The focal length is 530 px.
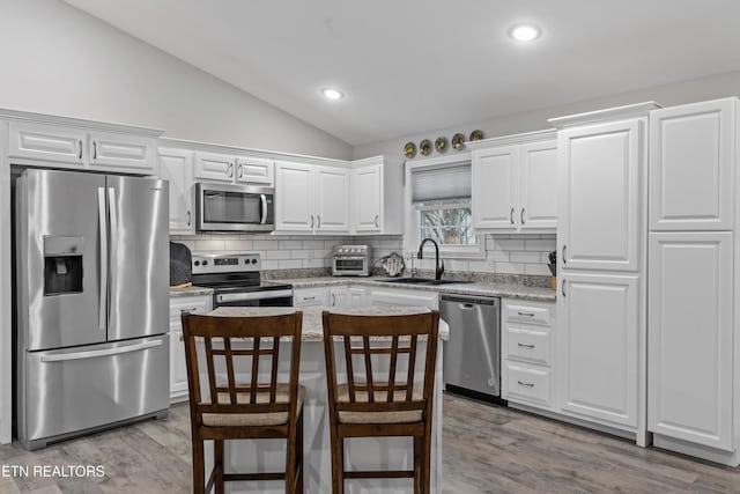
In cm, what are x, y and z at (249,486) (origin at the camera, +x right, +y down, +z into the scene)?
(-53, 105, 232)

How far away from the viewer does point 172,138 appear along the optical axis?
4547 millimetres

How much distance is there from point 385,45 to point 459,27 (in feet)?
2.08

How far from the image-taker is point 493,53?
12.5 feet

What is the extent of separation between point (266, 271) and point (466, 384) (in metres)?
2.33

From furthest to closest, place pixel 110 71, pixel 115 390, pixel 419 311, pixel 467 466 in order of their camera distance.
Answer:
pixel 110 71 → pixel 115 390 → pixel 467 466 → pixel 419 311

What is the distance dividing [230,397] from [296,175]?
3544 millimetres

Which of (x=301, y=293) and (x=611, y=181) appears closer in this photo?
(x=611, y=181)

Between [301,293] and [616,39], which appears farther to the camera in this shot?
[301,293]

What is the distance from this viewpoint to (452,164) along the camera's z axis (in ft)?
16.8

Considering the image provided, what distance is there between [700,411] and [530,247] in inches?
72.1

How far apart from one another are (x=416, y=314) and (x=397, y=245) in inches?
150

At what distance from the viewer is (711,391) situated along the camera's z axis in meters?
3.07

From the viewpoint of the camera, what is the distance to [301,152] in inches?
224

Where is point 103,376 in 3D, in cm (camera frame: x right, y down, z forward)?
(-181, 88, 358)

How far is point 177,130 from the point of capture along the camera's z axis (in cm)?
477

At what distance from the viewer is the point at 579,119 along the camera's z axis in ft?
11.8

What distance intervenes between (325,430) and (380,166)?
352cm

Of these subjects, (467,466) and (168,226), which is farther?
(168,226)

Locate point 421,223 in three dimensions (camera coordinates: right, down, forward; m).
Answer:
(0.55, -0.25, 5.62)

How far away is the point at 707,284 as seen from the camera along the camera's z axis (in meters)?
3.08

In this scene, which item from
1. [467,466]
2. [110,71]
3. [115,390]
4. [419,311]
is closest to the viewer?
[419,311]

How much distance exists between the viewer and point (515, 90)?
4.27m
